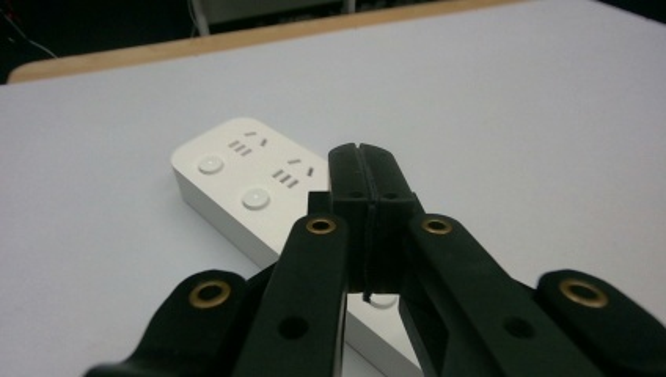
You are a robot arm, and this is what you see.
### How far apart are the point at (291, 41) and the point at (506, 233) in real space, point to point?
(A) 50.6 cm
(B) 24.2 cm
(C) 35.0 cm
C

### Tell me which of the point at (129, 195) and the point at (465, 36) is more distant from the lens.
(A) the point at (465, 36)
(B) the point at (129, 195)
A

### What's the 3D distance the point at (465, 36) to the point at (608, 336)?
(A) 74.2 cm
(B) 48.3 cm
B

### Checking: how far is the point at (506, 233) from my camera right now?
(A) 35.6 cm
(B) 13.8 cm
(C) 57.0 cm
(D) 22.2 cm
D

### what is distance of the point at (534, 252) to the camera
(A) 21.2 cm
(B) 33.4 cm
A

### Order the point at (567, 58) and the point at (608, 336) by distance to the camera: which is closest?
(A) the point at (567, 58)
(B) the point at (608, 336)
B

